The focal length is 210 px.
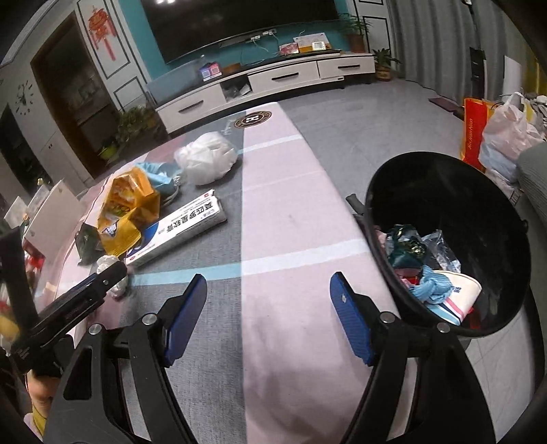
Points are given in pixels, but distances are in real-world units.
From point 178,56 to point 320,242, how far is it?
2.067 m

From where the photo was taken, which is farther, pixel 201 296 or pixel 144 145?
pixel 144 145

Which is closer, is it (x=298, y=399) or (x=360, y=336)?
(x=360, y=336)

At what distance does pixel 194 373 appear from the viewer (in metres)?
0.128

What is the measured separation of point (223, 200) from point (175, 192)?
0.088m

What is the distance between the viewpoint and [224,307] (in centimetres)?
16.3

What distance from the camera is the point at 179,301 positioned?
8.5cm

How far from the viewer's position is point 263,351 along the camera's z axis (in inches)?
5.23

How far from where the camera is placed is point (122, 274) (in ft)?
0.572

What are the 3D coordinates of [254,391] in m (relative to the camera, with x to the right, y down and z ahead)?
(-0.012, 0.121, 0.113)

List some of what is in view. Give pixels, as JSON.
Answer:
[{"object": "black bin", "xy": [455, 195]}]

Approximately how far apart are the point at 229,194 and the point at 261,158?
0.247ft

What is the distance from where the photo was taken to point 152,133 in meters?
1.428

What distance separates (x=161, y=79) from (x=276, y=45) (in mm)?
1067

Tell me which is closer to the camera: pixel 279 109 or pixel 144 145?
pixel 279 109

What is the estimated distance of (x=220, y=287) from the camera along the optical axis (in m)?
0.176

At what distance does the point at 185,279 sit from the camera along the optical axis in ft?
0.624

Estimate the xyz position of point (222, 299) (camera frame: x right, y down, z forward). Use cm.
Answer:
(-4.2, 6.6, 16.8)
